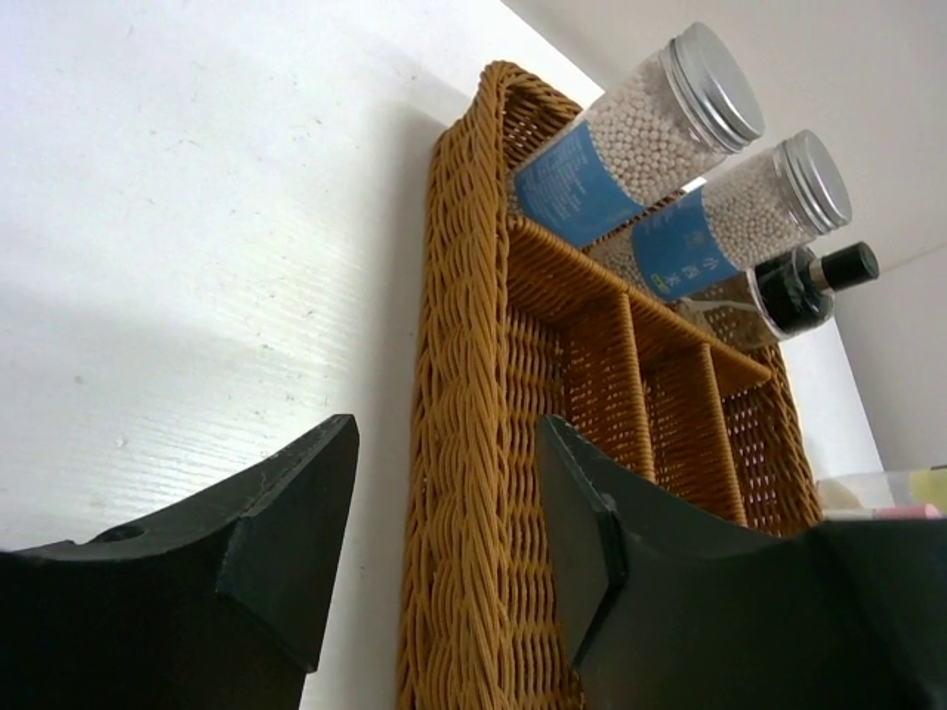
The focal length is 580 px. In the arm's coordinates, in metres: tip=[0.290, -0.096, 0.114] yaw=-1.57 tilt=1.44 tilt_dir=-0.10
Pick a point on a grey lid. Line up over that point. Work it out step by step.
Grey lid: at (712, 82)
Going straight down, the gripper lands at: (281, 511)
Gap right in the image ≈ 0.088 m
Gap up in the image ≈ 0.159 m
Image right, in the arm's axes = (cos(yaw), sin(yaw)) = (cos(-1.57), sin(-1.57)) = (0.001, -1.000)
Image up, in the arm's axes = (-sin(yaw), cos(yaw)) = (1.000, 0.001)
Move = gap right × image right + gap up × image up = 0.088 × (0.001, -1.000) + 0.159 × (1.000, 0.001) = (0.159, -0.088) m
New position = tip + move = (0.290, -0.096) + (0.159, -0.088) = (0.449, -0.184) m
Length of the move = √(0.159² + (-0.088)²) = 0.182 m
Already lined up (within 0.02 m)? 0.182 ≥ 0.02, so no
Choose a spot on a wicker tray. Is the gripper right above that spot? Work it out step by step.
Wicker tray: at (530, 333)
Going straight down, the gripper lands at: (281, 511)
Gap right in the image ≈ 0.124 m
Gap up in the image ≈ 0.123 m
Image right, in the arm's axes = (cos(yaw), sin(yaw)) = (cos(-1.57), sin(-1.57)) = (0.001, -1.000)
Image up, in the arm's axes = (-sin(yaw), cos(yaw)) = (1.000, 0.001)
Move = gap right × image right + gap up × image up = 0.124 × (0.001, -1.000) + 0.123 × (1.000, 0.001) = (0.123, -0.124) m
New position = tip + move = (0.290, -0.096) + (0.123, -0.124) = (0.413, -0.220) m
Length of the move = √(0.123² + (-0.124)²) = 0.175 m
Lined up (within 0.02 m)? 0.175 ≥ 0.02, so no
